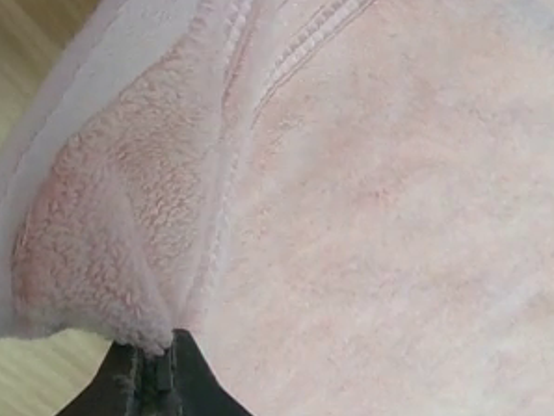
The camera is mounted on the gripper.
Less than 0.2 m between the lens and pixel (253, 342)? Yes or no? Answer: no
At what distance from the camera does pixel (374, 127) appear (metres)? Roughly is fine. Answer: Looks like 0.28 m.
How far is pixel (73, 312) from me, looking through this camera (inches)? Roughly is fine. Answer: Approximately 5 in.
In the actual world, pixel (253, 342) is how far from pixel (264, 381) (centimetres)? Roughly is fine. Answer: About 2 cm, straight-line.
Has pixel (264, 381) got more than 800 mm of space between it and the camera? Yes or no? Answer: no
